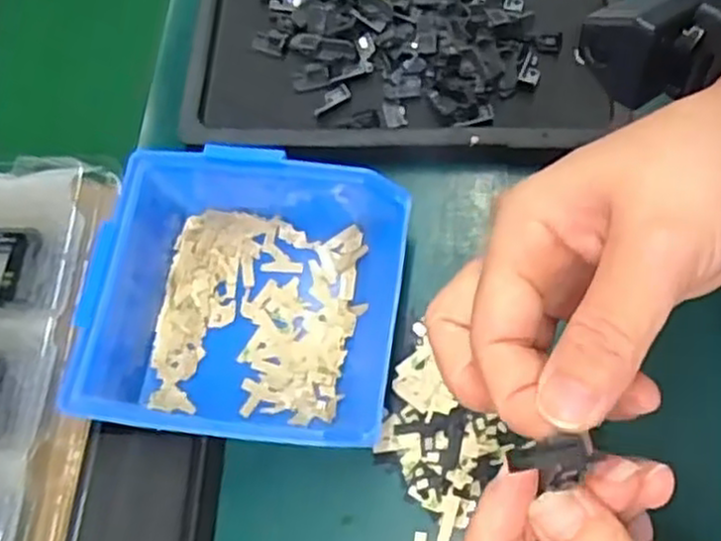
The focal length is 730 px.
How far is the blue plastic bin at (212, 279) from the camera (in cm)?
35.3
